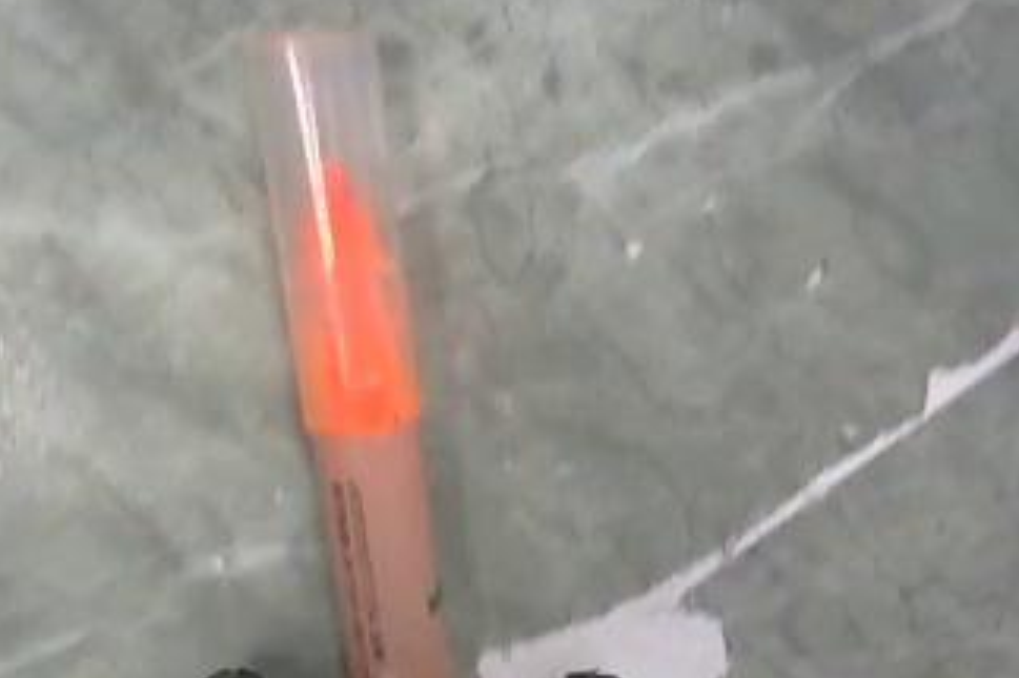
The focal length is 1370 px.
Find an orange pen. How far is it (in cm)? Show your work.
Location: (320, 64)
Edge pixels: (337, 585), (437, 571)
Apparent size = √((437 − 337)² + (585 − 571)²) = 101 px
Physical size ≈ 1.1 cm
Depth = focal length × physical size / apparent size = 1370 × 1.1 / 101 = 14.9 cm
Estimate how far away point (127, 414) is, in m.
0.146
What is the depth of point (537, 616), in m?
0.153
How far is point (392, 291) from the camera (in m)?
0.141
